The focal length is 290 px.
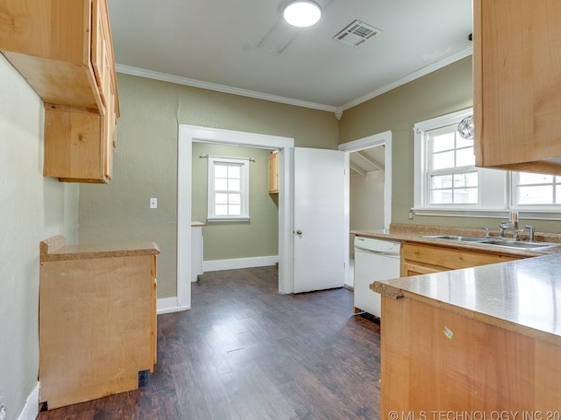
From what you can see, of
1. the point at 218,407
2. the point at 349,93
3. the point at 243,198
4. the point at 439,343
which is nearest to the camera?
the point at 439,343

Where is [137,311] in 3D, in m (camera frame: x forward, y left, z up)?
(1.90, 0.92, -0.66)

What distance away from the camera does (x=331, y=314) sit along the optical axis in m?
3.12

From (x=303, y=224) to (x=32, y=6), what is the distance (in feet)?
10.5

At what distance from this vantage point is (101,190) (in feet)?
9.80

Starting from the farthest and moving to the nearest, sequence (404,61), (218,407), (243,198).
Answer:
1. (243,198)
2. (404,61)
3. (218,407)

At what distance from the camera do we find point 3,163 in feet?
4.06

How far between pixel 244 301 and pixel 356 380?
186cm

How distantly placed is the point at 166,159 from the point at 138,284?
1734 mm

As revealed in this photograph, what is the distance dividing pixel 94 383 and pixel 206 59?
2779 mm

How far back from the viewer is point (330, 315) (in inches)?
122

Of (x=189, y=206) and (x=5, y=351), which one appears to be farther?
(x=189, y=206)

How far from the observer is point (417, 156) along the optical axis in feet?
10.3

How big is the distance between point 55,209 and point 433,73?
3.56 meters

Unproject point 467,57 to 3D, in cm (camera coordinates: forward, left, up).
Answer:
(267, -171, 140)

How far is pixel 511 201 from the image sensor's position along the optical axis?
2.41 m

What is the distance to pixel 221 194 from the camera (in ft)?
17.9

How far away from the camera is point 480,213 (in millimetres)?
2602

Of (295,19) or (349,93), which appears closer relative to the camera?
(295,19)

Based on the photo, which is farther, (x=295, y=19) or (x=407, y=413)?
(x=295, y=19)

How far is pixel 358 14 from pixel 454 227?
2.03 m

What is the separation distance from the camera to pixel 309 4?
6.70ft

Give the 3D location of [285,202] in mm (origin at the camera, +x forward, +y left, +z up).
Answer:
(3923, -69, 105)
